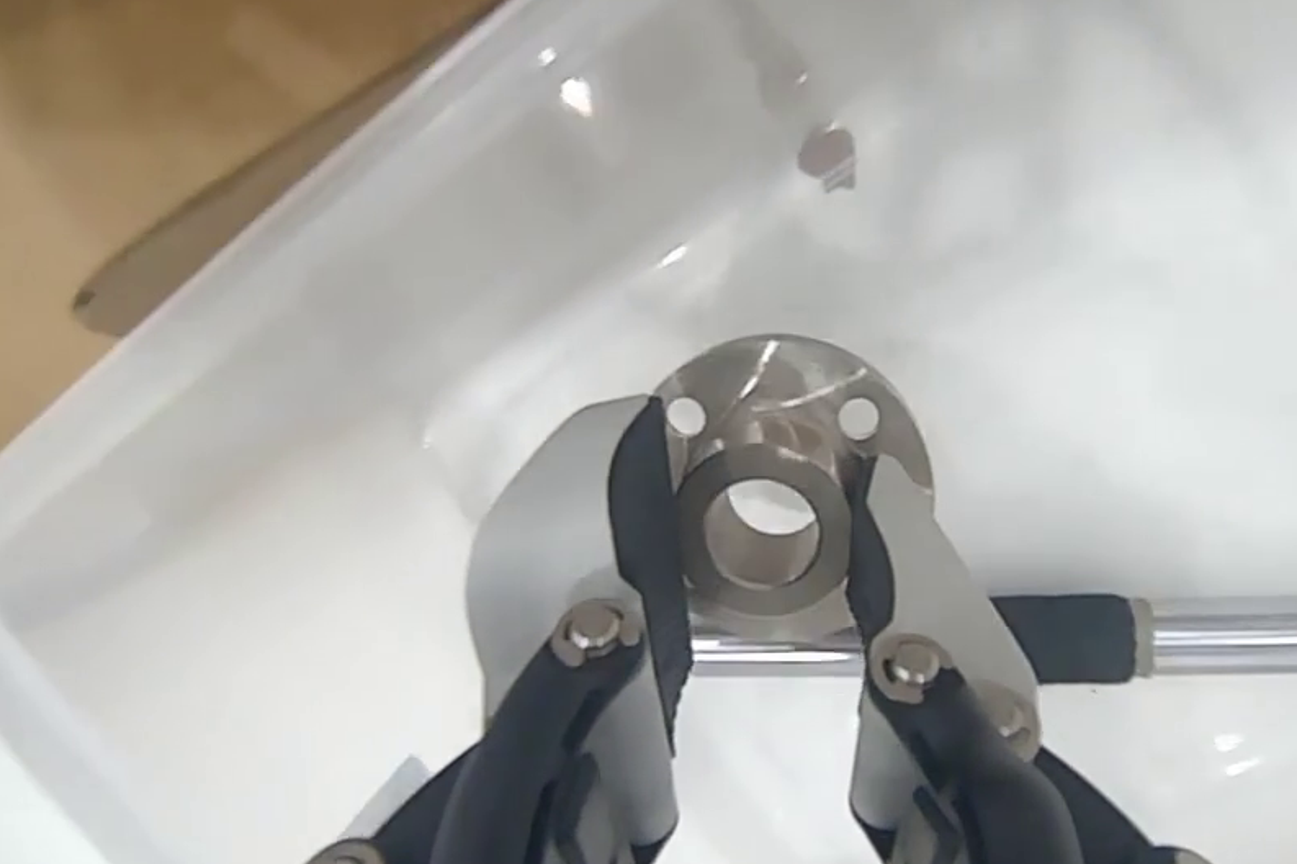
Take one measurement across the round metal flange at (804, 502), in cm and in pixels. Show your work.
Physical size ≈ 5.1 cm
Opposite edges: (778, 336), (826, 637)
Size in the image = √((826 − 778)² + (637 − 336)²) = 305 px
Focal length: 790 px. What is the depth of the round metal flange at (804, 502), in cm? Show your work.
Distance = focal length × physical size ÷ size in the image = 790 × 5.1 ÷ 305 = 13.2 cm
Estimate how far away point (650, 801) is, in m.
0.10
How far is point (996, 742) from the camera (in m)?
0.08
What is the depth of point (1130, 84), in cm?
14.3
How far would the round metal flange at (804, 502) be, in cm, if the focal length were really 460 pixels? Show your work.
Distance = focal length × physical size ÷ size in the image = 460 × 5.1 ÷ 305 = 7.7 cm
